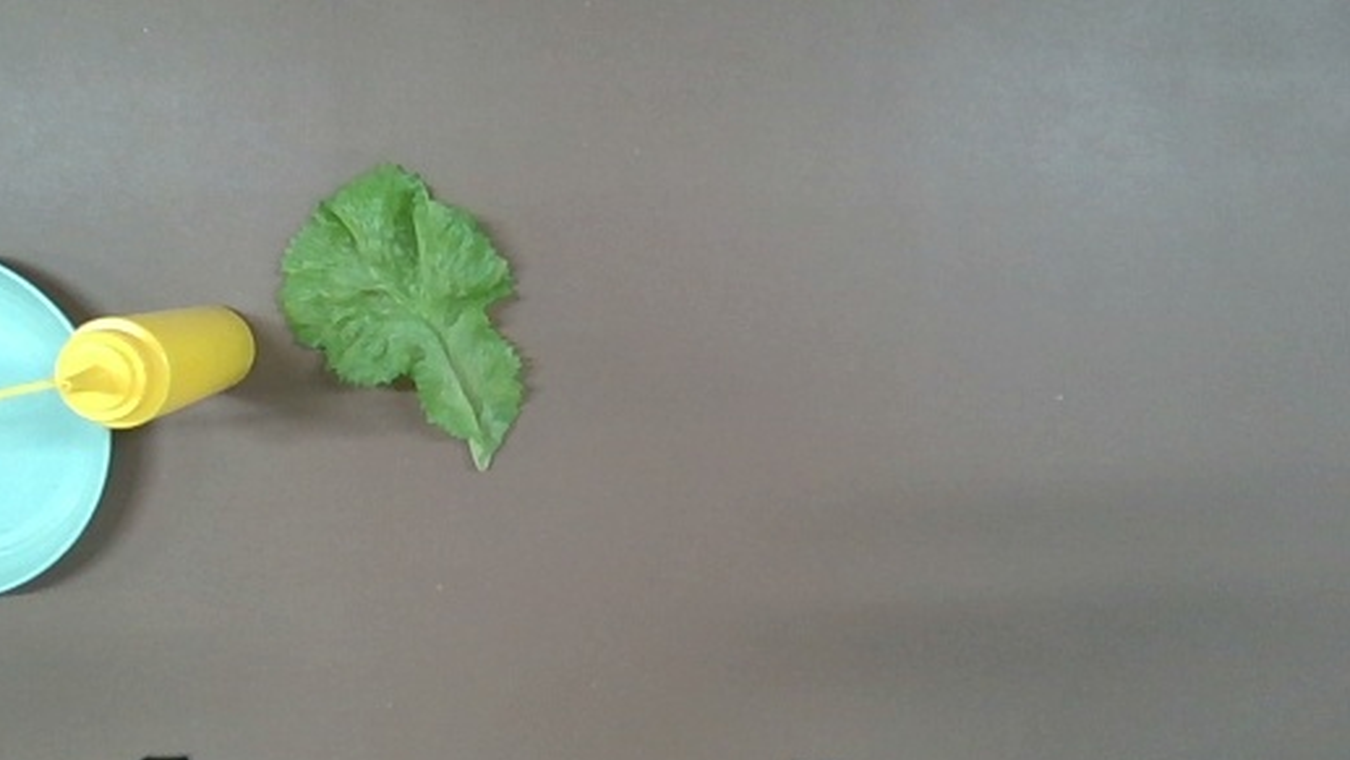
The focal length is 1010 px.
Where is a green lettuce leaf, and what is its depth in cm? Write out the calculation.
Location: (395, 278)
Edge pixels: (305, 222), (524, 384)
Size in pixels = sqrt((524 - 305)^2 + (384 - 222)^2) = 272 px
True size ≈ 14.8 cm
Distance from the camera = focal length * true size / size in pixels = 1010 * 14.8 / 272 = 55.0 cm
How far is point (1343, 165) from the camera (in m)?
0.549
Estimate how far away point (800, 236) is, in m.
0.556
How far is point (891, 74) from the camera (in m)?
0.542
